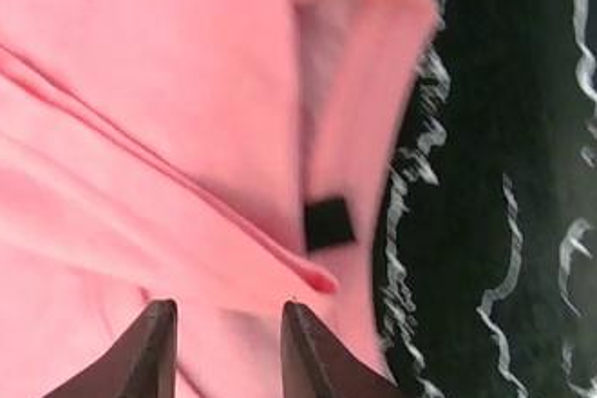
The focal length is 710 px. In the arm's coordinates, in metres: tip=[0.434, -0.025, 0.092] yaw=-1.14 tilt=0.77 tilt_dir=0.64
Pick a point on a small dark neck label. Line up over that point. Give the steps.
Small dark neck label: pixel (328, 223)
Going straight down, the gripper lands at: (275, 260)
Gap right in the picture ≈ 0.016 m
Gap up in the picture ≈ 0.011 m
Picture right, in the arm's axes = (cos(yaw), sin(yaw)) = (cos(-1.14), sin(-1.14)) = (0.418, -0.909)
Picture up, in the arm's axes = (-sin(yaw), cos(yaw)) = (0.909, 0.418)
Move = gap right × picture right + gap up × picture up = 0.016 × (0.418, -0.909) + 0.011 × (0.909, 0.418) = (0.017, -0.010) m
New position = tip + move = (0.434, -0.025) + (0.017, -0.010) = (0.451, -0.035) m
Length of the move = √(0.017² + (-0.010)²) = 0.01972 m
Lined up before the move (within 0.02 m)? 0.01972 < 0.02, so yes
